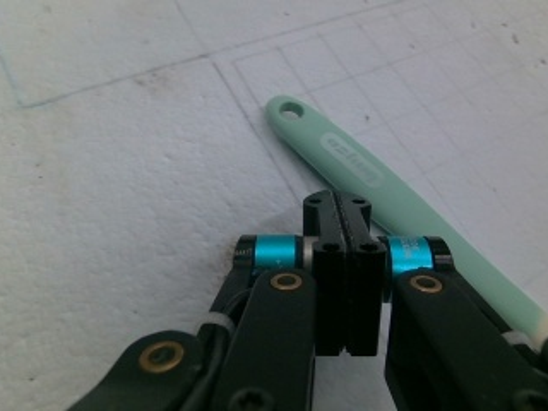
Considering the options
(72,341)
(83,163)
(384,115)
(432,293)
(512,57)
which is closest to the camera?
(432,293)

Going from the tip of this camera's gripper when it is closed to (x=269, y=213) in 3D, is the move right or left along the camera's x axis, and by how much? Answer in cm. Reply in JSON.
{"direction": "left", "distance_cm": 1.8}

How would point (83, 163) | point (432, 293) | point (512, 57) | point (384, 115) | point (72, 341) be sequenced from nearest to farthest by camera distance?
point (432, 293)
point (72, 341)
point (83, 163)
point (384, 115)
point (512, 57)

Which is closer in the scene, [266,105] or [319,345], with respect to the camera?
[319,345]

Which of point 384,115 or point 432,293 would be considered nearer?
point 432,293

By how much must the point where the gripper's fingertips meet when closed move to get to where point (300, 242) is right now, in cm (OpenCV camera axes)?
(-1.1, 0.1, -3.1)

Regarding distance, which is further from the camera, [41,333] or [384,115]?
[384,115]

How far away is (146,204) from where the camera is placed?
0.113 m

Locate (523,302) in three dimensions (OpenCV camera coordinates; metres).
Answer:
(0.065, 0.025, 0.093)

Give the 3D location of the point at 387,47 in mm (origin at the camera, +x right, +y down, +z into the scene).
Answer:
(48, -67, 154)

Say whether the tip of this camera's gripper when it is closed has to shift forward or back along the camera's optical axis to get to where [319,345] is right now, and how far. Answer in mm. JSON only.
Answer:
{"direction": "back", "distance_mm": 33}

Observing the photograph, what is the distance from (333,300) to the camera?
7.7 centimetres

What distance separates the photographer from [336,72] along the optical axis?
0.144m

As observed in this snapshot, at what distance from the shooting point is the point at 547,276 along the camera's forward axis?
115 millimetres

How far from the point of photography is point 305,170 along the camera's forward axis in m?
0.124

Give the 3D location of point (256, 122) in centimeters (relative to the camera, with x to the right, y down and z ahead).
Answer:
(-0.6, -2.9, 13.0)

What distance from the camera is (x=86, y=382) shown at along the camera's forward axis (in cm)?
9.2

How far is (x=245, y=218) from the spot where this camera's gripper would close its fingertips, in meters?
0.026

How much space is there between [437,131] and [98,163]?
0.388ft

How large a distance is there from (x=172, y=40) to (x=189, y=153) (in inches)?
2.00

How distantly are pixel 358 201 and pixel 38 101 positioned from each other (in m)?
0.107

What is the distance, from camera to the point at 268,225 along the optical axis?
0.373 feet

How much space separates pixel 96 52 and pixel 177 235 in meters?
0.077

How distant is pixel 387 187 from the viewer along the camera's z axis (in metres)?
0.102

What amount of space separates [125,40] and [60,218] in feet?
0.235

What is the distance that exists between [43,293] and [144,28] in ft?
0.330

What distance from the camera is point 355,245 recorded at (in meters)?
0.076
